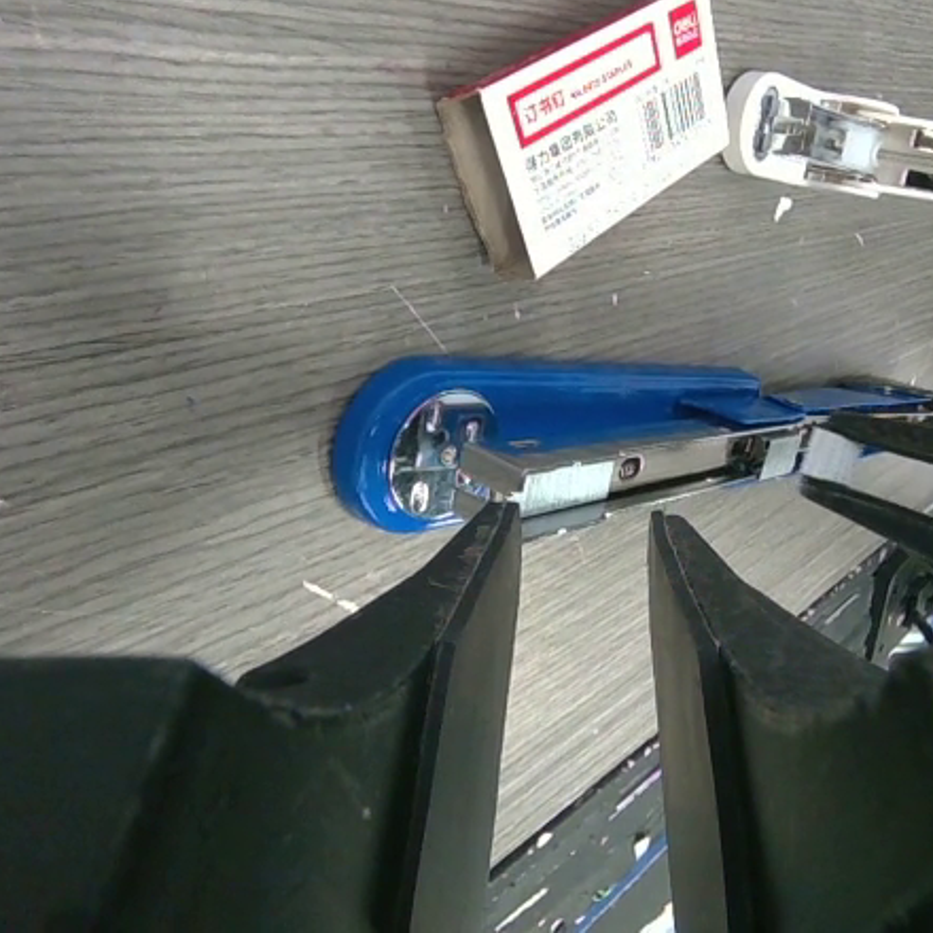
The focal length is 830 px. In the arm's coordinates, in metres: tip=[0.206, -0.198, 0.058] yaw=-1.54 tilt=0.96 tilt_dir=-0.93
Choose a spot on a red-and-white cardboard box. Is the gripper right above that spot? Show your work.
Red-and-white cardboard box: pixel (565, 138)
Spot straight below the gripper: (502, 488)
Error right in the image ≈ 0.027 m
Error up in the image ≈ 0.062 m
Image right, in the arm's axes = (cos(yaw), sin(yaw)) = (cos(-1.54), sin(-1.54)) = (0.031, -1.000)
Image up, in the arm's axes = (-sin(yaw), cos(yaw)) = (1.000, 0.031)
Move = error right * image right + error up * image up = 0.027 * (0.031, -1.000) + 0.062 * (1.000, 0.031) = (0.063, -0.025) m
New position = tip + move = (0.206, -0.198) + (0.063, -0.025) = (0.269, -0.223) m
Distance to move = sqrt(0.063^2 + (-0.025)^2) = 0.068 m
Lined up (within 0.02 m)? 0.068 >= 0.02, so no
